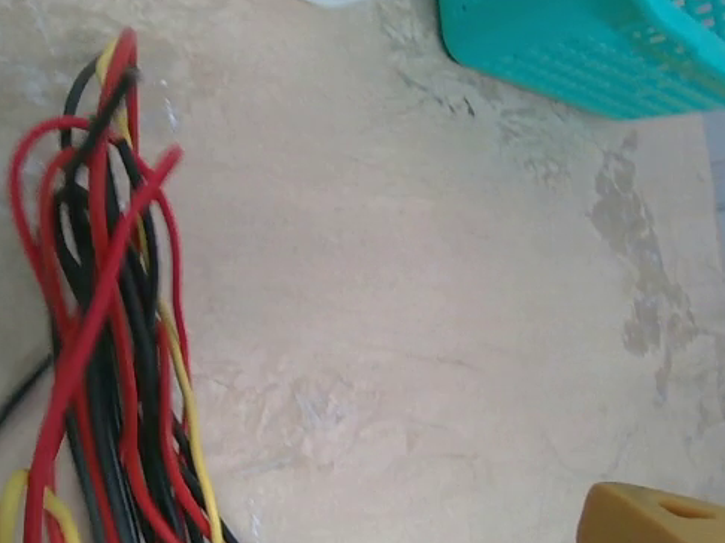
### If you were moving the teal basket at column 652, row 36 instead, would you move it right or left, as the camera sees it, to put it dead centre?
Left.

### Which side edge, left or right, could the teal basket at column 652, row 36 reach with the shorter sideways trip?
Right.

